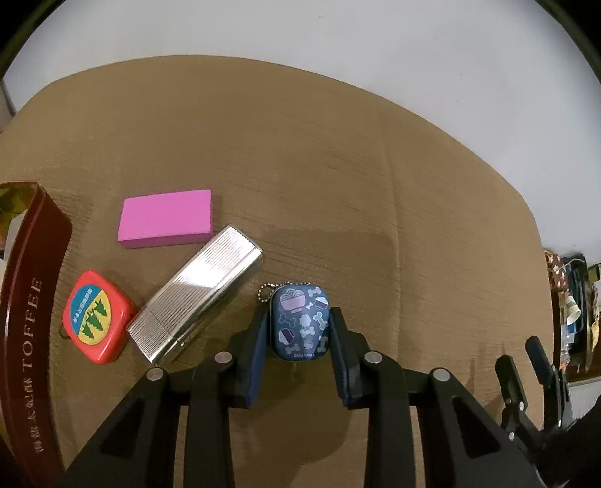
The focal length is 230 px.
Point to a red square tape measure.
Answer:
(97,318)

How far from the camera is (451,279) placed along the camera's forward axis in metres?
0.17

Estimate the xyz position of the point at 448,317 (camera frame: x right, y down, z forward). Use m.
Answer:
(0.124, 0.053, 0.160)

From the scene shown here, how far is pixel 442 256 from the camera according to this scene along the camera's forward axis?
0.18m

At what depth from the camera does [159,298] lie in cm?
10.1

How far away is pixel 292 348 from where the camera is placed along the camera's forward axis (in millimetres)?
103

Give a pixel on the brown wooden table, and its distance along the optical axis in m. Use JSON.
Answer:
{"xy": [432, 232], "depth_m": 0.188}

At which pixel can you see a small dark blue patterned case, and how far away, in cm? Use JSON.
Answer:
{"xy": [301, 322], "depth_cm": 10.5}

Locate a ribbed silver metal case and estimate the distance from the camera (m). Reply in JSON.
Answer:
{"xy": [195, 293], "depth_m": 0.107}

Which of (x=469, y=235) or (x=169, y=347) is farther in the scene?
(x=469, y=235)

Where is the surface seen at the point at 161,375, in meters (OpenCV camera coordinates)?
(-0.048, 0.042, 0.062)

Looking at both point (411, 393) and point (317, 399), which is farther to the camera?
point (317, 399)

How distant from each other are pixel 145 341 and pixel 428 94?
0.40m

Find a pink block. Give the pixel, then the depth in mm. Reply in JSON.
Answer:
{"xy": [166, 219], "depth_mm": 118}

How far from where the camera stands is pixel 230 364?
7.3 centimetres

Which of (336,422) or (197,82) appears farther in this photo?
(197,82)

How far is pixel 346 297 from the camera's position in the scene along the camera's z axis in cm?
14.4

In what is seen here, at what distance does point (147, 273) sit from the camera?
117mm

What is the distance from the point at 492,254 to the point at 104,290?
1.189 ft

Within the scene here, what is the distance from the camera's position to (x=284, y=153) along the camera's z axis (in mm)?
175

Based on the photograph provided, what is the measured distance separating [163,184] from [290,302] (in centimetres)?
12.1

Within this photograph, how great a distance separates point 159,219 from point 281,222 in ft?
0.26
